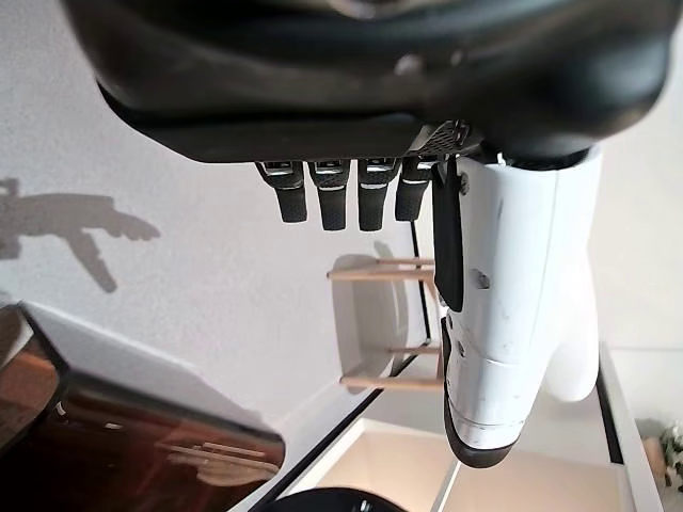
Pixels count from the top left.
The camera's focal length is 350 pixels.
Input: Is the surface at 657,187 nearer than 60 centimeters to the camera or not? True or false?
Output: false
Input: farther from camera: the surface at 16,178 than the surface at 413,395? True or false?
Output: false
Input: How far does the surface at 269,227 sit from the surface at 116,257 in centimeters? Tell me briefly.
Output: approx 35.8 centimeters
